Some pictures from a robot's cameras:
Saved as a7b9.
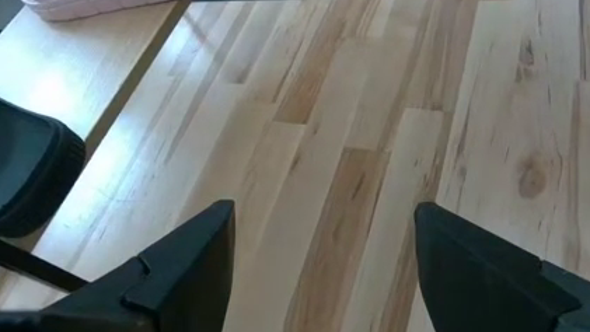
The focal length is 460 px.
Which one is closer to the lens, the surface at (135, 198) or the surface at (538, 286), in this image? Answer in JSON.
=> {"value": "surface at (538, 286)"}
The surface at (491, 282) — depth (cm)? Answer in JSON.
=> {"value_cm": 7.3}
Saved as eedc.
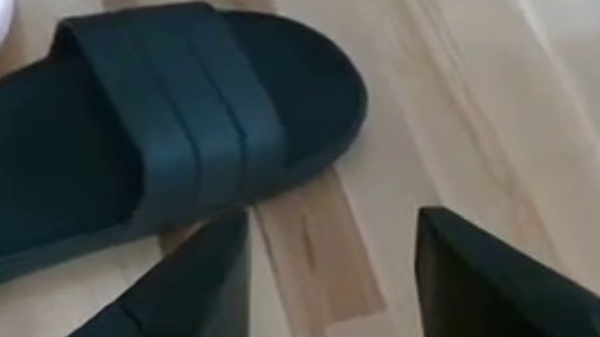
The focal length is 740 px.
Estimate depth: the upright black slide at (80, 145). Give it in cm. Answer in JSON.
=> {"value_cm": 30.1}
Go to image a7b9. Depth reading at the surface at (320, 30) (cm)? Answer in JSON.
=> {"value_cm": 50.6}
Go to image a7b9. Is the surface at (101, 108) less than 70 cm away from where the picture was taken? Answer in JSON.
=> {"value": true}
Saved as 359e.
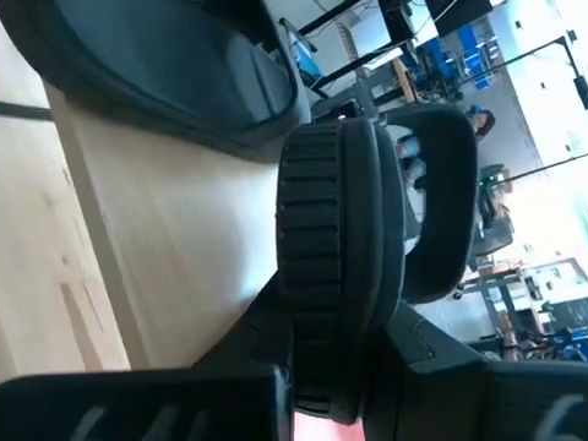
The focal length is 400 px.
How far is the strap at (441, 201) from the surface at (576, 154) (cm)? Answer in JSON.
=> {"value_cm": 397.3}
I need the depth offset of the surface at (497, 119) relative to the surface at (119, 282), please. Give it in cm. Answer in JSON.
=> {"value_cm": 330.4}
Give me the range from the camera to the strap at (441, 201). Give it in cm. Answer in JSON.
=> {"value_cm": 14.3}
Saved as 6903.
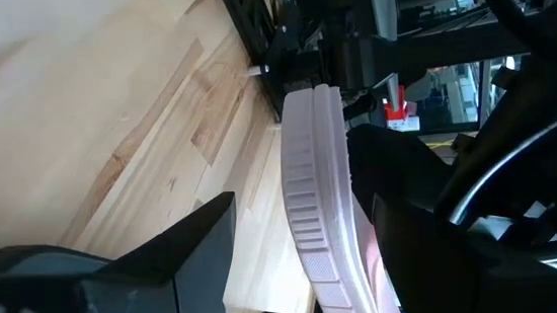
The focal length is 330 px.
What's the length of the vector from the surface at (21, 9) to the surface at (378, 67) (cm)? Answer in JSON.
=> {"value_cm": 35.8}
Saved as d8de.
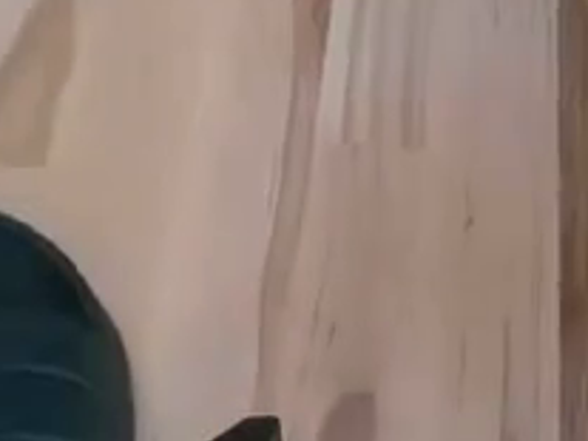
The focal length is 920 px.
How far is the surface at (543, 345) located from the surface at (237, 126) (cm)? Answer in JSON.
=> {"value_cm": 13.6}
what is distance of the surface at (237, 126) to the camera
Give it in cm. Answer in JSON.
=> {"value_cm": 34.3}
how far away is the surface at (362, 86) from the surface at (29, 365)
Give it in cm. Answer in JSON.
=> {"value_cm": 16.2}
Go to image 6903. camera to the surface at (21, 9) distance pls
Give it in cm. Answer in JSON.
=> {"value_cm": 19.6}
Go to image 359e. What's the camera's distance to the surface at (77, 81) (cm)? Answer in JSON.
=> {"value_cm": 16.3}
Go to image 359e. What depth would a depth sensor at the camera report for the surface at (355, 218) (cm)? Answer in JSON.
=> {"value_cm": 8.2}
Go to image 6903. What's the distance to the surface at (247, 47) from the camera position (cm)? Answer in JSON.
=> {"value_cm": 44.7}
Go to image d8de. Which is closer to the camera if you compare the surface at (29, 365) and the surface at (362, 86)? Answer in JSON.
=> {"value": "surface at (29, 365)"}
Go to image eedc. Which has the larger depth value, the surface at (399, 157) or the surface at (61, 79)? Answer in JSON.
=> {"value": "surface at (399, 157)"}
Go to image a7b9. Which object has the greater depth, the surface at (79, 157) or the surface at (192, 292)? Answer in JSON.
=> {"value": "surface at (79, 157)"}
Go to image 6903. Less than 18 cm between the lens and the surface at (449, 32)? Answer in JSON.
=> {"value": false}
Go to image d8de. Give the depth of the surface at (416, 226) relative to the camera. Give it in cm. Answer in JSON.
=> {"value_cm": 31.6}
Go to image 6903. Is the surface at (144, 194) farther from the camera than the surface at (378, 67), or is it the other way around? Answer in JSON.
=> {"value": "surface at (378, 67)"}
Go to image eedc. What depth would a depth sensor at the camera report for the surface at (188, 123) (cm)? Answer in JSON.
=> {"value_cm": 28.4}
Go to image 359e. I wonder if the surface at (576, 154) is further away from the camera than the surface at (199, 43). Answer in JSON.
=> {"value": true}
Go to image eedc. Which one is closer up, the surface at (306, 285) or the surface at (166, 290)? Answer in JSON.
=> {"value": "surface at (166, 290)"}
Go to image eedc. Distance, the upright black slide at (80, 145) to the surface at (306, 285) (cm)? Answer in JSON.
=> {"value_cm": 11.4}
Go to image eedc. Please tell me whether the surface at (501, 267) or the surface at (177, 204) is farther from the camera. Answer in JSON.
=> {"value": "surface at (177, 204)"}
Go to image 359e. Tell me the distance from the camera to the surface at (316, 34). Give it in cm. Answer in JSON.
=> {"value_cm": 357.6}
